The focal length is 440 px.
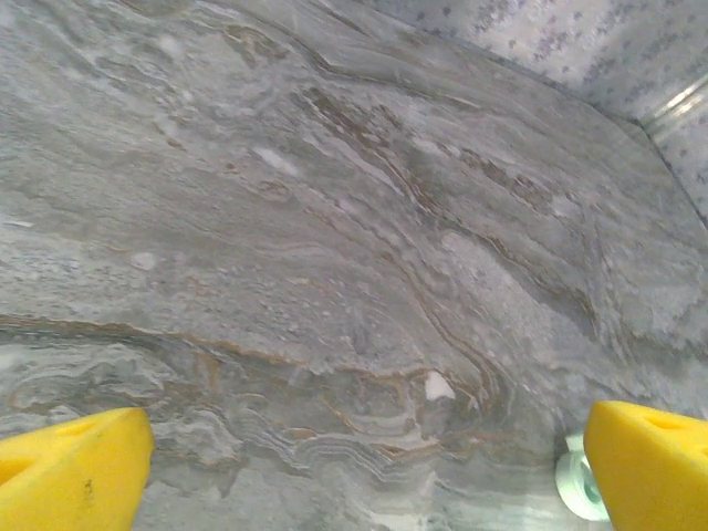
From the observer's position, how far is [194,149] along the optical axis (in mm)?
265

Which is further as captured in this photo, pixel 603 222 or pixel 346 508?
pixel 603 222

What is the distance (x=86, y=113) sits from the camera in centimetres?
24.2

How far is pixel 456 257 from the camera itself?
33.2 centimetres

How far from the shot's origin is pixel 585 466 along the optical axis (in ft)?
0.88

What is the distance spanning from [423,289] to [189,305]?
15.3cm

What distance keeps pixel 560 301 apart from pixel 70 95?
1.246ft

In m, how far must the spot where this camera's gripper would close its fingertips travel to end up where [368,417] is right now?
0.15

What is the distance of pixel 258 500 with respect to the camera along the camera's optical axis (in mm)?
188

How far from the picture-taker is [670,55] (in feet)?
2.18

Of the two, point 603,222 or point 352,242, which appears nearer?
point 352,242

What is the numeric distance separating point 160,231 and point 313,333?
9.8cm

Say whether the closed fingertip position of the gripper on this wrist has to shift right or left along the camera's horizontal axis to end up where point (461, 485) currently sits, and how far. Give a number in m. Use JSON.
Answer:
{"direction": "right", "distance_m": 0.056}

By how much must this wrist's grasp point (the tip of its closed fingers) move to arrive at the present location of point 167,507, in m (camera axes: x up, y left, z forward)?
(-0.061, 0.078, 0.079)

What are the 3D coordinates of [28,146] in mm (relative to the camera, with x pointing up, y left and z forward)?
(60, 167, 216)

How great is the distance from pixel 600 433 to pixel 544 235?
35.3cm

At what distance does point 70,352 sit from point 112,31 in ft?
0.71

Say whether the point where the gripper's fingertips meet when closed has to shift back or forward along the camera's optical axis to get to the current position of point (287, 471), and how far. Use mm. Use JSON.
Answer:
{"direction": "forward", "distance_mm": 107}

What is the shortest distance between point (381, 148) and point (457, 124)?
0.12 m

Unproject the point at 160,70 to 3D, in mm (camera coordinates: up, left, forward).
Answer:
(129, 131, 283)

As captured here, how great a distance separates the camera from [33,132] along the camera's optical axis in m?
0.22

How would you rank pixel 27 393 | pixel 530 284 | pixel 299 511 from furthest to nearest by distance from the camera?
pixel 530 284, pixel 299 511, pixel 27 393

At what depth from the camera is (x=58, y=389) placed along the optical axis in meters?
0.17

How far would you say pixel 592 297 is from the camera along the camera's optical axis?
1.305 feet

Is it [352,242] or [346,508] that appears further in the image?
[352,242]

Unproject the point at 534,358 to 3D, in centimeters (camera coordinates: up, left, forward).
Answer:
(-6.8, -12.9, 31.9)

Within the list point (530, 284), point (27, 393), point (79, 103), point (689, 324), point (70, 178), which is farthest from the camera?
point (689, 324)
